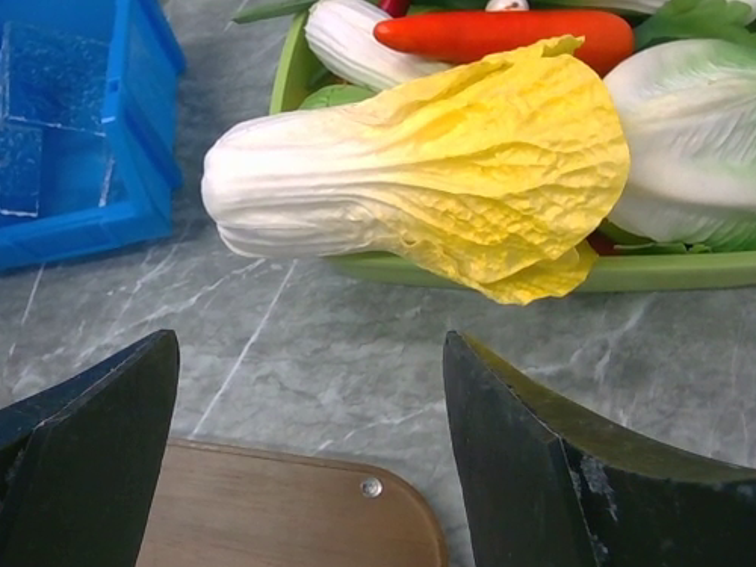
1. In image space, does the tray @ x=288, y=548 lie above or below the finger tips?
The tray @ x=288, y=548 appears below the finger tips in the picture.
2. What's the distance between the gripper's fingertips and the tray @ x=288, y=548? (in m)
0.222 metres in a straight line.
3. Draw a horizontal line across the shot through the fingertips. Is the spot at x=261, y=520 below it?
Yes.
